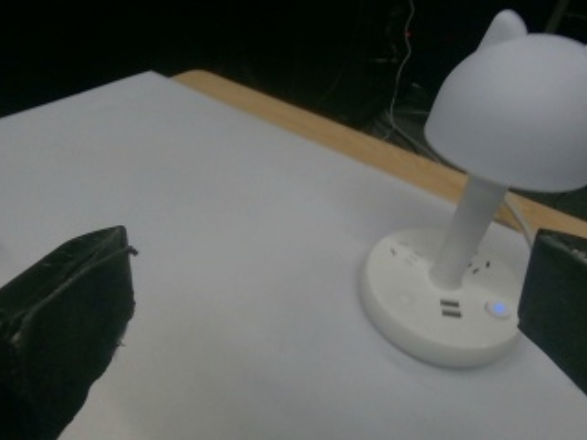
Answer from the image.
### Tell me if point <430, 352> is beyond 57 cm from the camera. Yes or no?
No

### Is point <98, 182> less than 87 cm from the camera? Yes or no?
Yes

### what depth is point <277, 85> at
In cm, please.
Roughly 162.1 cm from the viewpoint.

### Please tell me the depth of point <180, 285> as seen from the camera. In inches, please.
Maybe 12.3 in.

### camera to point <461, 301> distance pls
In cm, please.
Depth: 28.2 cm.

